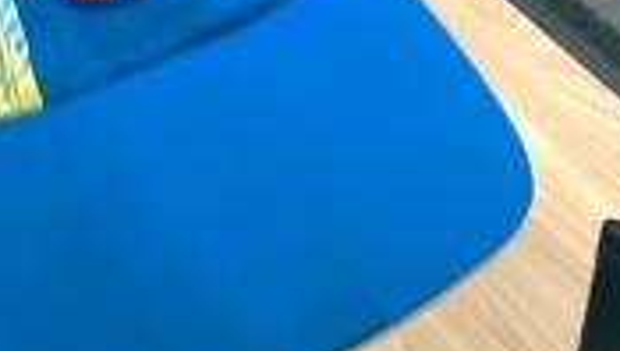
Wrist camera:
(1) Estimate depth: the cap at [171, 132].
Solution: 6 inches
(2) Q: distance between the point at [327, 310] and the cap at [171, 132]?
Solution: 2 inches
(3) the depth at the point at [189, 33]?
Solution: 6 inches
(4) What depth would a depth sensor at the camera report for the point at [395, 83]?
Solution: 7 inches
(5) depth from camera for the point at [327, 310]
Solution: 5 inches
